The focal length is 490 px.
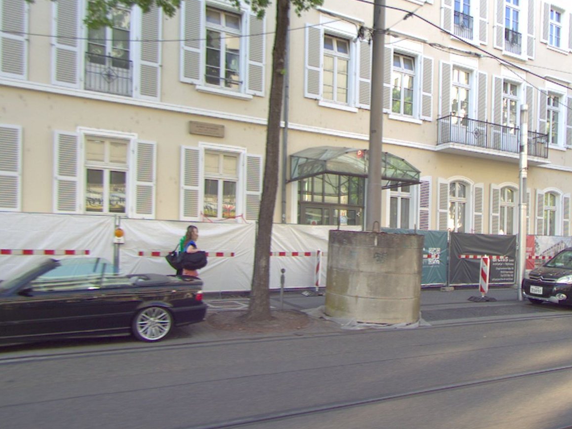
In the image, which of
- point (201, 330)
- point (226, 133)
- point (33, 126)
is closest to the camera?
point (201, 330)

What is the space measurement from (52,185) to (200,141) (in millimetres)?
3744

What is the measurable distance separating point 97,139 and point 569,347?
11423 millimetres

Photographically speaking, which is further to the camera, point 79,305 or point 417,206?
point 417,206

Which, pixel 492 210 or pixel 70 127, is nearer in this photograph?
pixel 70 127

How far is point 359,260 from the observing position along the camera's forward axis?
1003 cm

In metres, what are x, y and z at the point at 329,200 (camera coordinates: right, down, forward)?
(1.40, -0.44, 15.58)

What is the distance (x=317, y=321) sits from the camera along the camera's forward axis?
9.71m

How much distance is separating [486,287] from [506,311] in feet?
15.8

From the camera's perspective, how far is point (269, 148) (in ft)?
31.9

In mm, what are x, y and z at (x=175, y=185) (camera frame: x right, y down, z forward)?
(-2913, -715, 13489)

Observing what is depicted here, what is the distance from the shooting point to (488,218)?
1827 cm

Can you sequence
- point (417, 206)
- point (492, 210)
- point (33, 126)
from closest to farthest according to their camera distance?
point (33, 126) → point (417, 206) → point (492, 210)

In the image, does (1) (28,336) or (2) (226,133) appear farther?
(2) (226,133)

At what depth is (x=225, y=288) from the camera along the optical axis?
1365cm

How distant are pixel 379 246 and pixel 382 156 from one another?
4.35 metres

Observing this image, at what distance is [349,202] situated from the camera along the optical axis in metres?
16.0

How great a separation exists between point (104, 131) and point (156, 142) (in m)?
1.23

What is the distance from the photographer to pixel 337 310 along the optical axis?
1027 cm

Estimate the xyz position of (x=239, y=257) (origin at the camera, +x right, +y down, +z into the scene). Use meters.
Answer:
(-1.22, 1.10, 13.21)

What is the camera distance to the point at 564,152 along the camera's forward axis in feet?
66.9

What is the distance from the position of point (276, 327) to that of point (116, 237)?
4820 mm

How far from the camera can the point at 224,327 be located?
29.8 ft
